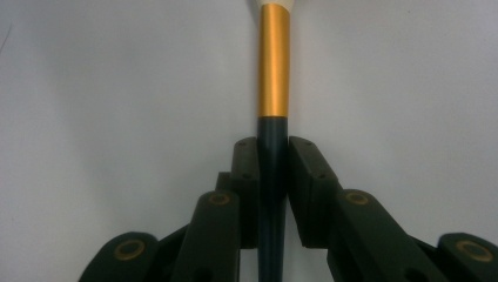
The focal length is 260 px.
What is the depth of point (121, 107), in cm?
11.7
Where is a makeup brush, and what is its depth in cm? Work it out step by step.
Pixel: (274, 76)
Opposite edges: (257, 140), (287, 140)
Apparent size = 287 - 257 = 30 px
Actual size ≈ 1.0 cm
Depth = focal length · actual size / apparent size = 260 · 1.0 / 30 = 8.7 cm
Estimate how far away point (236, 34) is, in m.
0.12
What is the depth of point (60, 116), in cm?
11.7
